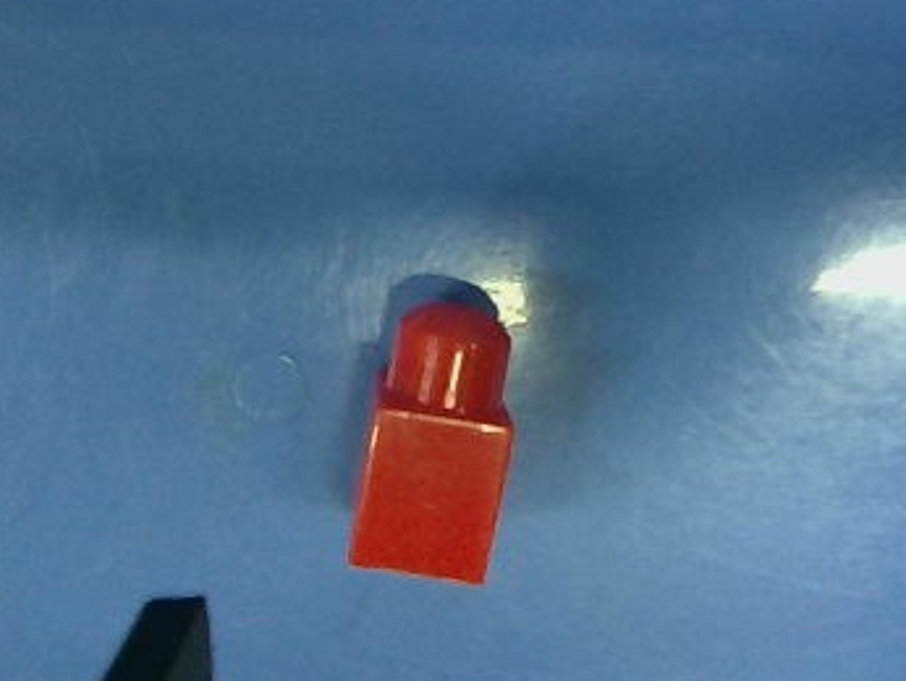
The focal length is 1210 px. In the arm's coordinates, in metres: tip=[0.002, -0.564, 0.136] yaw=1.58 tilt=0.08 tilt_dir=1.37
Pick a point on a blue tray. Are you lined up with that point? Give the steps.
Blue tray: pixel (82, 106)
Spot straight below the gripper: (509, 369)
Gap right in the image ~ -0.096 m
Gap up in the image ~ 0.060 m
Image right, in the arm's axes = (cos(yaw), sin(yaw)) = (cos(1.58), sin(1.58)) = (-0.009, 1.000)
Image up, in the arm's axes = (-sin(yaw), cos(yaw)) = (-1.000, -0.009)
Move = gap right * image right + gap up * image up = -0.096 * (-0.009, 1.000) + 0.060 * (-1.000, -0.009) = (-0.059, -0.097) m
Target = tip + move = (0.002, -0.564) + (-0.059, -0.097) = (-0.057, -0.661) m
Length of the move = sqrt((-0.059)**2 + (-0.097)**2) = 0.114 m
Lined up (within 0.02 m)? 0.114 >= 0.02, so no
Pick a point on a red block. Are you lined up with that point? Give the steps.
Red block: pixel (438, 451)
Spot straight below the gripper: (509, 369)
Gap right in the image ~ -0.017 m
Gap up in the image ~ -0.015 m
Image right, in the arm's axes = (cos(yaw), sin(yaw)) = (cos(1.58), sin(1.58)) = (-0.009, 1.000)
Image up, in the arm's axes = (-sin(yaw), cos(yaw)) = (-1.000, -0.009)
Move = gap right * image right + gap up * image up = -0.017 * (-0.009, 1.000) + (-0.015) * (-1.000, -0.009) = (0.015, -0.017) m
Target = tip + move = (0.002, -0.564) + (0.015, -0.017) = (0.017, -0.581) m
Length of the move = sqrt(0.015**2 + (-0.017)**2) = 0.023 m
Lined up (within 0.02 m)? 0.023 >= 0.02, so no
